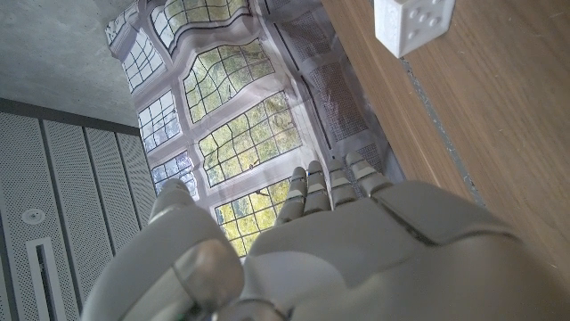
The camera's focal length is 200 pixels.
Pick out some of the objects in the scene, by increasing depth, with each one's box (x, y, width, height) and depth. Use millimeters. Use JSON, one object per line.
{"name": "white dice", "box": [374, 0, 81, 58], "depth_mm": 198}
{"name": "printed window backdrop", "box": [200, 92, 102, 94], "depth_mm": 585}
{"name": "printed window backdrop", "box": [215, 179, 74, 78], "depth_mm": 622}
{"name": "printed window backdrop", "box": [183, 39, 91, 84], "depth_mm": 633}
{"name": "printed window backdrop", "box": [151, 152, 48, 48], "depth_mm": 740}
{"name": "printed window backdrop", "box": [139, 91, 41, 61], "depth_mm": 771}

